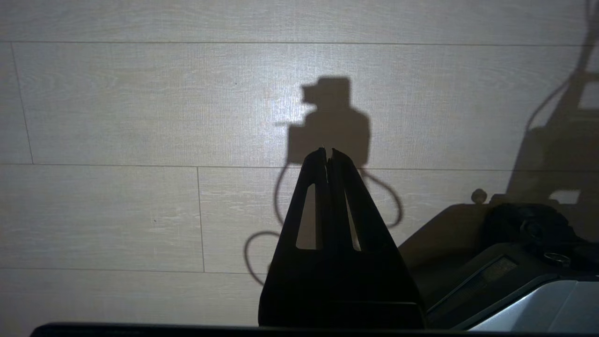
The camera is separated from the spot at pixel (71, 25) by 470 millimeters.
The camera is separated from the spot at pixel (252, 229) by 536 millimeters.
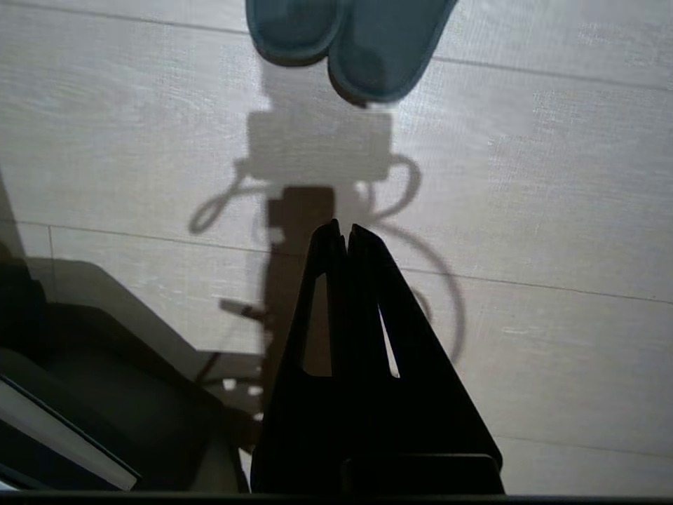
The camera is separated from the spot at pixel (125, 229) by 436 millimeters.
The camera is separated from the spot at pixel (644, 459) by 554 millimeters.
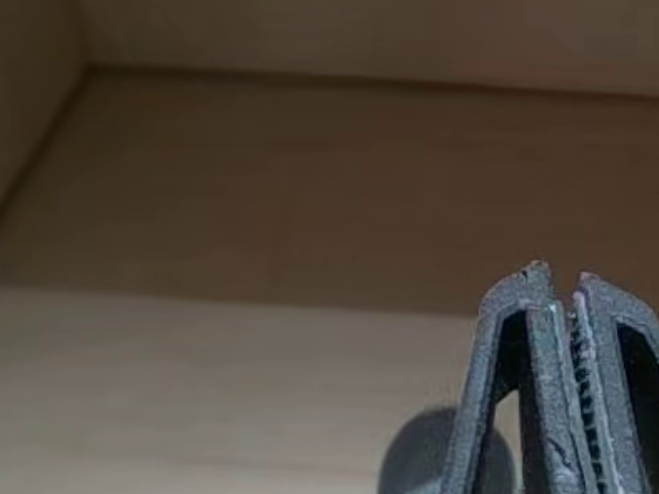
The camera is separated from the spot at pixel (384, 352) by 992 millimeters.
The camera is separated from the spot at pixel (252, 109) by 1294 millimeters.
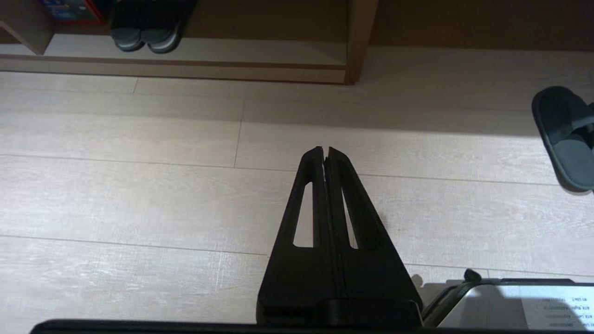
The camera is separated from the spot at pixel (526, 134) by 734 millimeters.
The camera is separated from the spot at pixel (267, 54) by 753 millimeters.
